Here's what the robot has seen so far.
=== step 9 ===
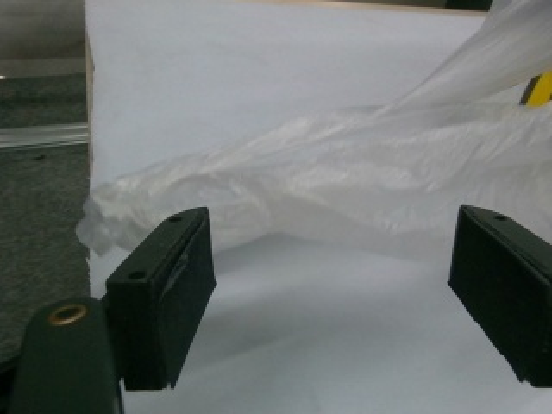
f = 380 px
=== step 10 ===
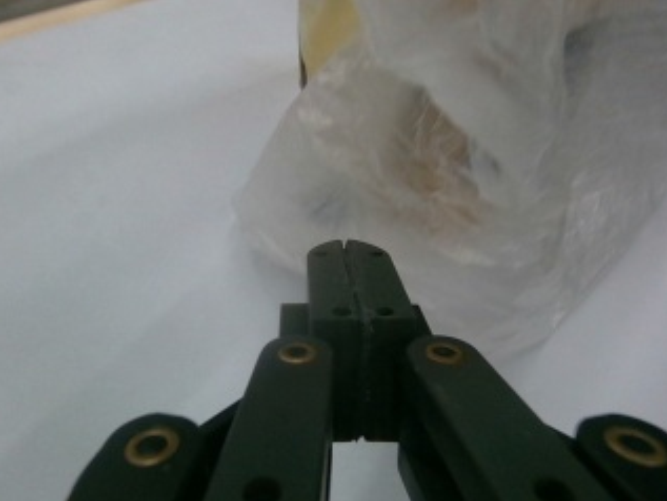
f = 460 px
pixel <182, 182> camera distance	0.24 metres
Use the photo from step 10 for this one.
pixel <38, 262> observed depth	0.20 metres
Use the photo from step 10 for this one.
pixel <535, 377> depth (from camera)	0.20 metres
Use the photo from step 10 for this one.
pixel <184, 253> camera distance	0.21 metres
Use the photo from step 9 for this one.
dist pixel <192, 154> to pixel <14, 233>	0.94 metres
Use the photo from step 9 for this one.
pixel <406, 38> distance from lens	0.39 metres
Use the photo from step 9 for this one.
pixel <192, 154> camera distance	0.22 metres
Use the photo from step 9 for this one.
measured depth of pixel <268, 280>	0.17 metres
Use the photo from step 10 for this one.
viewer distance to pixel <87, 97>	0.28 metres
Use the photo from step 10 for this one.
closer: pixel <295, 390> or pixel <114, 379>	Pixel <295, 390>
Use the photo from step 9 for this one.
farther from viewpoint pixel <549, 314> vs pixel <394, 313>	Pixel <394, 313>
